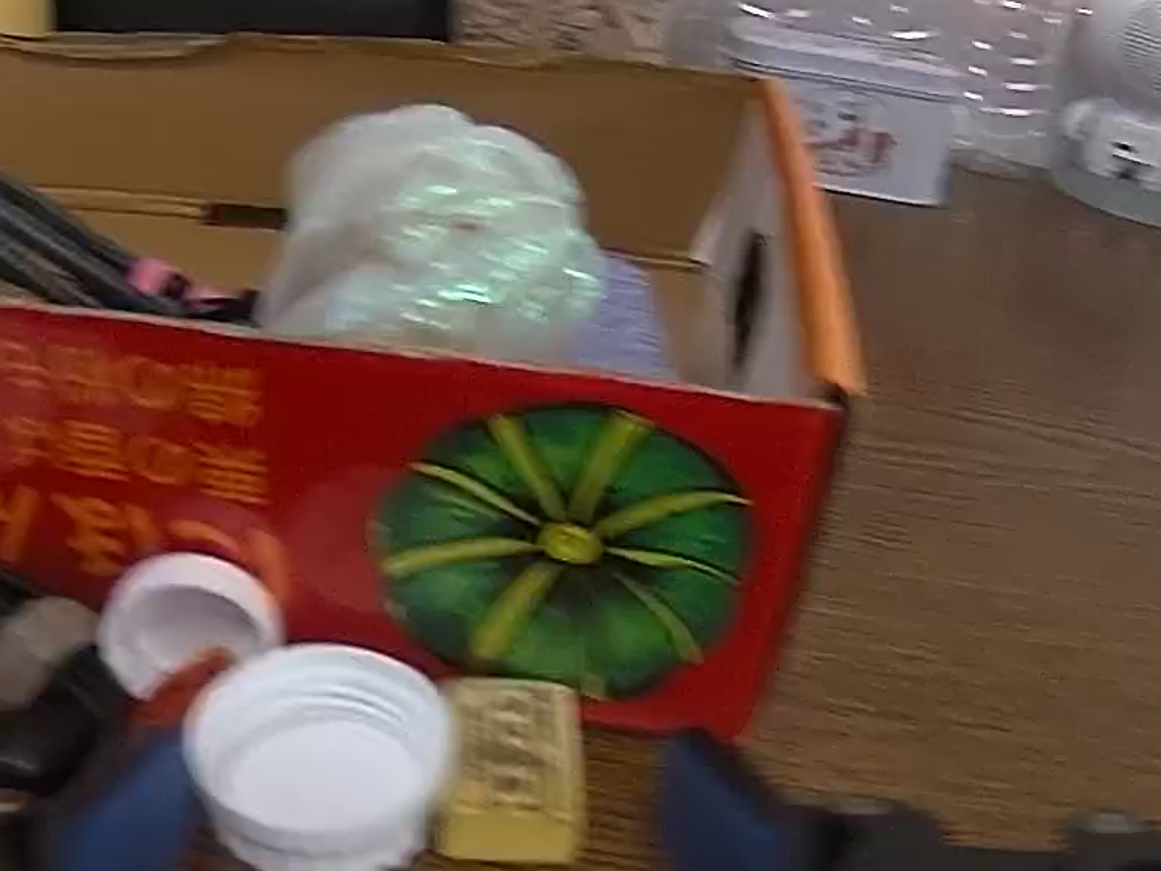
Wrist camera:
Seen from the camera, does reaching the large white bottle cap near [317, 760] from its left put the hand between the small yellow block near [516, 768] and the large white bottle cap near [317, 760]? No.
If a plate must go to the left of both the large white bottle cap near [317, 760] and the small yellow block near [516, 768] in the image, which one must it go beside, the large white bottle cap near [317, 760] or the small yellow block near [516, 768]? The large white bottle cap.
